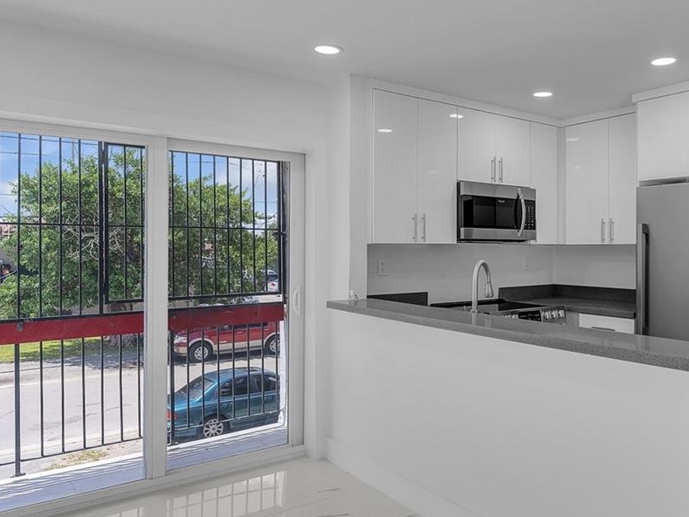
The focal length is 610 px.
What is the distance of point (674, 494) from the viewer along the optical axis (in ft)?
6.22

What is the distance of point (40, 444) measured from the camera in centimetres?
341

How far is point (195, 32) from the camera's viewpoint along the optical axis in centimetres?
308

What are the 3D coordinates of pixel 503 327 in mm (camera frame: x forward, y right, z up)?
(2536, 686, -295)

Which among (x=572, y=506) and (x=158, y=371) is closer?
(x=572, y=506)

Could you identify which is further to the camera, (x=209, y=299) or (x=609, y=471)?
(x=209, y=299)

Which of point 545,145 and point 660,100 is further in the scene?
point 545,145

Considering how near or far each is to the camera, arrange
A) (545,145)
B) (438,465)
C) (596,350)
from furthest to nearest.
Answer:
(545,145), (438,465), (596,350)

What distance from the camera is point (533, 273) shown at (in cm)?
525

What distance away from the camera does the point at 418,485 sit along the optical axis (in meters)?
3.10

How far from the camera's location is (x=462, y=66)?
135 inches

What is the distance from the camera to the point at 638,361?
6.25ft

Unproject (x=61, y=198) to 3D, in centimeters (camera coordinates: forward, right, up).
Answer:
(340, -144, 32)

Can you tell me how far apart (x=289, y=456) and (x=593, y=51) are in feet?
9.86

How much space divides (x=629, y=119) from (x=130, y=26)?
330 centimetres

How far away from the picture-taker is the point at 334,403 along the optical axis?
3.91m

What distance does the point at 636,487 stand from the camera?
2014 mm

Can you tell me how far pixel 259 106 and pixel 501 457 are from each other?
2411mm

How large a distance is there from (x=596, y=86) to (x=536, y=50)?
872mm

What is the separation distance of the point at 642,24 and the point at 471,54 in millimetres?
897

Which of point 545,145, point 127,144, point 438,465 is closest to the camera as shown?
point 438,465

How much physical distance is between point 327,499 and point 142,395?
1182mm

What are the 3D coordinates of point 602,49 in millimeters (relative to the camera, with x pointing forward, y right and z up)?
(2984, 1354, 1093)
